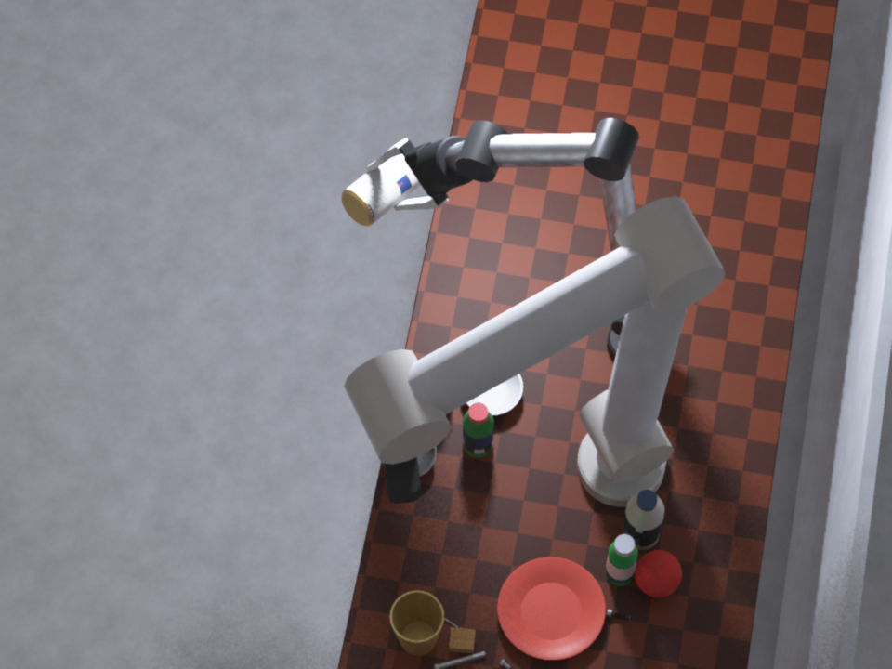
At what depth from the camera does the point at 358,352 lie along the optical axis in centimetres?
481.7

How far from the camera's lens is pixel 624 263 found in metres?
3.13

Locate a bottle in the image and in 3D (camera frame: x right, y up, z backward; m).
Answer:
(644, 518), at (0.295, -0.274, -3.633)

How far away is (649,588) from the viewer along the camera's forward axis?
11.996 ft

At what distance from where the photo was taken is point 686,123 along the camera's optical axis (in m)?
4.05

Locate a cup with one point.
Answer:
(417, 622)

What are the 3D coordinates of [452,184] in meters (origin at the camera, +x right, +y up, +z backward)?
(0.010, 0.214, -3.485)

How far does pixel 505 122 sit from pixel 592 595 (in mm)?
838

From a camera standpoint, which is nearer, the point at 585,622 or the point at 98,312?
the point at 585,622

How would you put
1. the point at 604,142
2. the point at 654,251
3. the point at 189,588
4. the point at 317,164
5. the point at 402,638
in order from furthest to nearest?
the point at 317,164 → the point at 189,588 → the point at 402,638 → the point at 604,142 → the point at 654,251

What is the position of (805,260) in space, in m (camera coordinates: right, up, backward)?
(0.719, 0.148, -4.897)

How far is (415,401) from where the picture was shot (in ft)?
10.33

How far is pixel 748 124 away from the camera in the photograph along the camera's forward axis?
4048 mm

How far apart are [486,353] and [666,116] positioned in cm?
103.7

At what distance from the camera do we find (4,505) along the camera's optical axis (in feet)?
15.37

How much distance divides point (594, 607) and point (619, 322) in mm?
434

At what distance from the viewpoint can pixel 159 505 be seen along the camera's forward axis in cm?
468.4

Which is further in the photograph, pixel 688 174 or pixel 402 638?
pixel 688 174

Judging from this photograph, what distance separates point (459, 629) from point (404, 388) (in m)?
0.63
